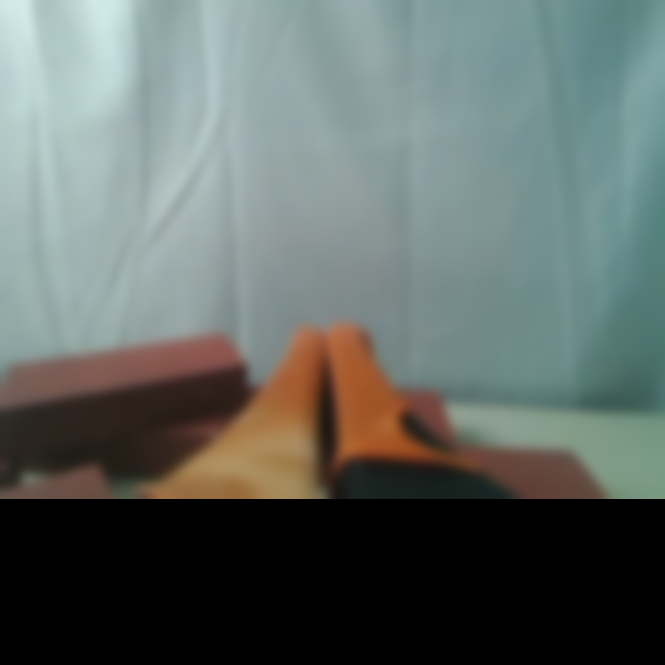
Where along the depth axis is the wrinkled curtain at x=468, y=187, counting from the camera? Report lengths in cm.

68.1 centimeters.

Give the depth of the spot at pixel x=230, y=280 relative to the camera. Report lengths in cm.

72.9 centimeters.

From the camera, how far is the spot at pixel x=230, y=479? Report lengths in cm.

6.1 centimeters.

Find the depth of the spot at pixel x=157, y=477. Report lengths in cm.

52.3 centimeters.

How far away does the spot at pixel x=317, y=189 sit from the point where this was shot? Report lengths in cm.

70.0 centimeters.

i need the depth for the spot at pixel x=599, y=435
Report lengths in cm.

62.0 centimeters.

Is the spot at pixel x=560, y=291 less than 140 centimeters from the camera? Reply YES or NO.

YES.

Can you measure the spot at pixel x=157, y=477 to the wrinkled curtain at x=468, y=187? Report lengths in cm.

49.7 centimeters.

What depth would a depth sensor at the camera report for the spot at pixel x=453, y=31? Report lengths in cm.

65.8 centimeters.

